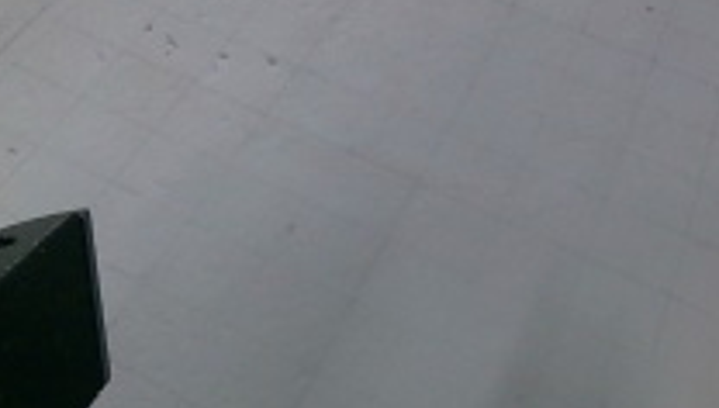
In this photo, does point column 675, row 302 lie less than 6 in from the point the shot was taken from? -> No
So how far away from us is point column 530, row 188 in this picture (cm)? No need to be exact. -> 21 cm
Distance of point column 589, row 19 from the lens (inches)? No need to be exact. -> 10 in
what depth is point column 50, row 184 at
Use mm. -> 197 mm
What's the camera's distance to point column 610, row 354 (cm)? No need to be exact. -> 18 cm
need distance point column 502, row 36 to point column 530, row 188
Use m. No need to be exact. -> 0.06 m
